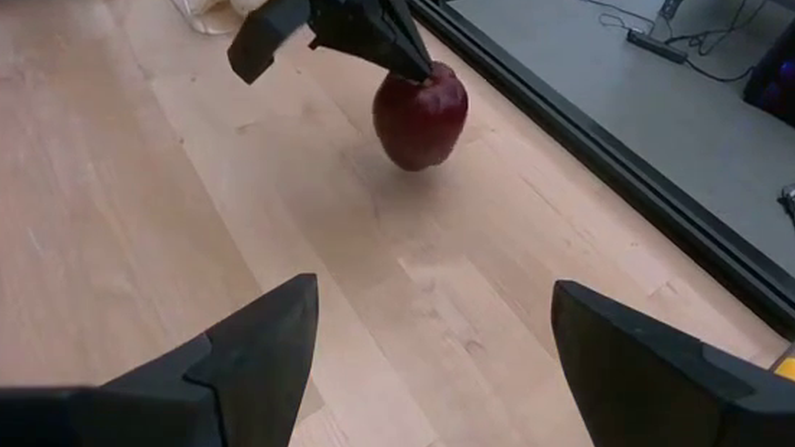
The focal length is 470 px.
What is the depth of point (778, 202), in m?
1.645
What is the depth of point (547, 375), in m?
0.302
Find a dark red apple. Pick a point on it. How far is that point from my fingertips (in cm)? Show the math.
Where the fingertips would meet: at (444, 293), depth: about 10.9 cm
Dark red apple: at (417, 110), depth: about 34.3 cm
Forward = object depth - fingertip depth = 34.3 - 10.9 = 23.4 cm
Right of the fingertips: about 0.3 cm
Down from the fingertips: about -9.3 cm
Total distance = sqrt(forward^2 + right^2 + down^2) = sqrt(23.4^2 + 0.3^2 + (-9.3)^2) = 25.2 cm
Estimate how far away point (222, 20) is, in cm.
50.8
